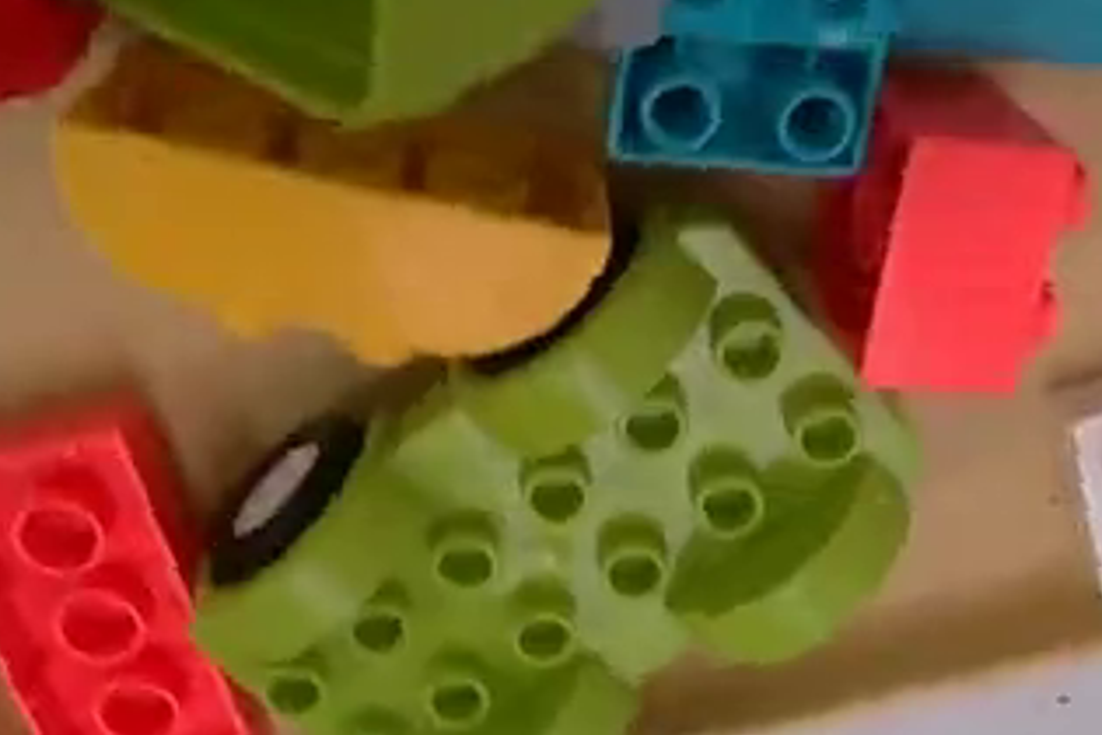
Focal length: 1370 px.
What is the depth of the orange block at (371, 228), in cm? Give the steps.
Real span ≈ 6.4 cm
Edge pixels: (54, 155), (593, 279)
Span in the image = sqrt((593 - 54)^2 + (279 - 155)^2) = 553 px
Distance from the camera = focal length * real span / span in the image = 1370 * 6.4 / 553 = 15.9 cm
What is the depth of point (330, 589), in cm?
17.8
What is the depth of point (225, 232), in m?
0.159
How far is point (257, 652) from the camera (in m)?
0.183
